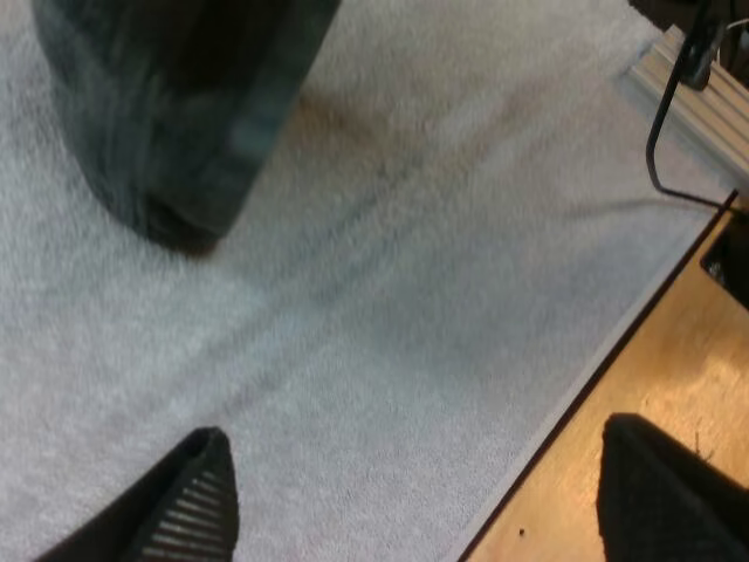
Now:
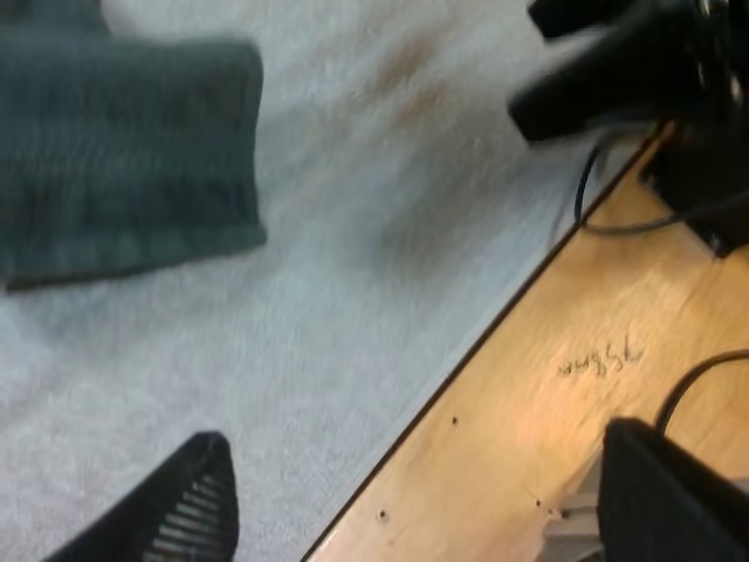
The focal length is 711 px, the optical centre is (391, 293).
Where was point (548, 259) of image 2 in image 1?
[611, 354]
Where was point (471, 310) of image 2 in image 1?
[534, 412]
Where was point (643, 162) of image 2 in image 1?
[704, 249]
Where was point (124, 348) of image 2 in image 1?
hidden
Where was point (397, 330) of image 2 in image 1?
[460, 436]
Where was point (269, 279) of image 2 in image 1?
[332, 387]
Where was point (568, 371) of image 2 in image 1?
hidden
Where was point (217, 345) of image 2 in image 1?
[281, 459]
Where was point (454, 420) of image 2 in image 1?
[522, 531]
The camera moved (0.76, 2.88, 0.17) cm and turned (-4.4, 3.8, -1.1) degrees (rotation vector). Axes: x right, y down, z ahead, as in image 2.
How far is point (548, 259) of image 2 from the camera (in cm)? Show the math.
Match in image 1: (611, 354)
Lens distortion: small
Without the rotation = (611, 354) rotated by (4.4, -3.8, 1.1) degrees = (559, 302)
Disparity in y = 302 − 259 = 43 px
Pixels from centre = 302 − 293 = 9 px
Depth = (focal length × move down − pixels from centre × move ahead) / disparity = (711 × 2.88 − 9 × 0.17) / 43 = (2047.68 − 1.53) / 43 = 2046.15 / 43 = 47.6 cm
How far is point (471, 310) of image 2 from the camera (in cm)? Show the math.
Match in image 1: (534, 412)
Lens distortion: small
Without the rotation = (534, 412) rotated by (4.4, -3.8, 1.1) degrees = (483, 358)
Disparity in y = 358 − 310 = 48 px
Pixels from centre = 358 − 293 = 65 px
Depth = (focal length × move down − pixels from centre × move ahead) / disparity = (711 × 2.88 − 65 × 0.17) / 48 = (2047.68 − 11.05) / 48 = 2036.63 / 48 = 42.4 cm
